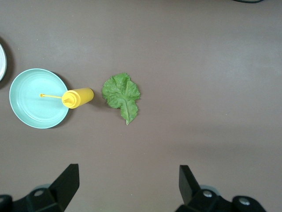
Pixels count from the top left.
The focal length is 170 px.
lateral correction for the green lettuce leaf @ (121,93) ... Left
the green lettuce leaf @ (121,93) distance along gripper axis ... 408 millimeters
